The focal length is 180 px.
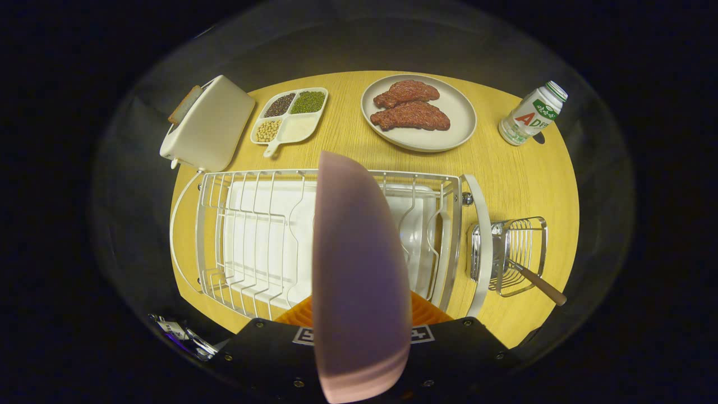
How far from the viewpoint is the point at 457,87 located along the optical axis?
291 mm

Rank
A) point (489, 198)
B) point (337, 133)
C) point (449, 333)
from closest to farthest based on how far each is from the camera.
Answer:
1. point (449, 333)
2. point (489, 198)
3. point (337, 133)

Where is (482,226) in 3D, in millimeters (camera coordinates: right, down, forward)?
(95, 16, 126)

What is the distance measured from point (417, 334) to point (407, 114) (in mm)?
328

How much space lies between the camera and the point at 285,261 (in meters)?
0.267

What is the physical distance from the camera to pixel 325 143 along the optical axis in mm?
297

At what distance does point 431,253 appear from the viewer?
241 mm

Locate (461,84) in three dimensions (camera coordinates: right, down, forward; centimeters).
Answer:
(23.3, -34.4, 29.1)

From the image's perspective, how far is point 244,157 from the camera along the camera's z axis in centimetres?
31.8

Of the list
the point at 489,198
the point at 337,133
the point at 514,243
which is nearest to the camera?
the point at 514,243

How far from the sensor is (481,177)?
9.92 inches

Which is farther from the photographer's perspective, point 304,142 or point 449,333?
point 304,142

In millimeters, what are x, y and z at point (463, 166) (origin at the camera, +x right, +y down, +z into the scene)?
(159, -80, 259)

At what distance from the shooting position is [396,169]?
0.273m

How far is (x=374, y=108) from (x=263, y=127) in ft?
0.761

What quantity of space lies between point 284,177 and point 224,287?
0.290m

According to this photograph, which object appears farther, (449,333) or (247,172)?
(247,172)

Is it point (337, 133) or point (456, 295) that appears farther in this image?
point (337, 133)

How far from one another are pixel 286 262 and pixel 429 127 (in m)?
0.349

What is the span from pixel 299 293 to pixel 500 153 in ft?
1.462

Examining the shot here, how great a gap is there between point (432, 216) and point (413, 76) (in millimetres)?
328

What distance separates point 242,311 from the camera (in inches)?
9.83

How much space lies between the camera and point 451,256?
0.582 feet
